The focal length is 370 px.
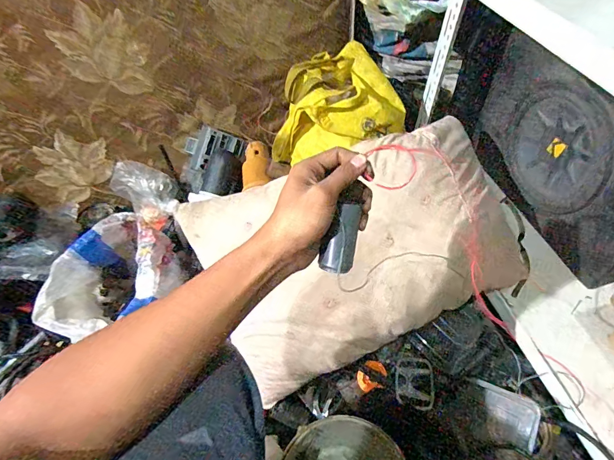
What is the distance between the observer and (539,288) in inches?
27.75

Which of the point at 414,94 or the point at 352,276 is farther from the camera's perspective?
the point at 414,94

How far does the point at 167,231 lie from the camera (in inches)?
35.92

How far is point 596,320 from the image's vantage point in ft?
2.137

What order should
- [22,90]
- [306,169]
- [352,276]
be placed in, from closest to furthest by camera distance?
[306,169], [352,276], [22,90]

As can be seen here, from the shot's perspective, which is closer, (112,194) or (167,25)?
(167,25)

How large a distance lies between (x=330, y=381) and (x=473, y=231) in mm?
385

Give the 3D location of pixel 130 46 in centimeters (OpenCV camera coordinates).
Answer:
(-34.0, -35.9, 76.1)

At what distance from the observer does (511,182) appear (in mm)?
813

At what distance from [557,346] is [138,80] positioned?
980 millimetres

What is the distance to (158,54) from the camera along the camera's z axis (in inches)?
31.46

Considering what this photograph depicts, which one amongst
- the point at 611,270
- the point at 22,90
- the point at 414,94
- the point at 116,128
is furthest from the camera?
the point at 414,94

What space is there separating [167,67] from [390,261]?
24.88 inches

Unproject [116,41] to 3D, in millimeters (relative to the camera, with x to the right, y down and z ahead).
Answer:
(-358, -361, 744)

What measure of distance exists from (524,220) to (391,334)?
43.8cm

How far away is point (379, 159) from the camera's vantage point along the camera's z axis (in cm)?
63.6

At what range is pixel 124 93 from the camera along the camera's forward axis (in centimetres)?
81.8

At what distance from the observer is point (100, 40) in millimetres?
734

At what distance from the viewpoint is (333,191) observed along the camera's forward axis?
1.121 ft

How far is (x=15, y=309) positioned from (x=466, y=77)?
3.281ft

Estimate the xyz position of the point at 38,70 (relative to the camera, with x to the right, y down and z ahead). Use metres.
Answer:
(-0.492, -0.296, 0.738)

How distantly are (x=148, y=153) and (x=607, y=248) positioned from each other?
994 millimetres

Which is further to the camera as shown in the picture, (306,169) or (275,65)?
(275,65)
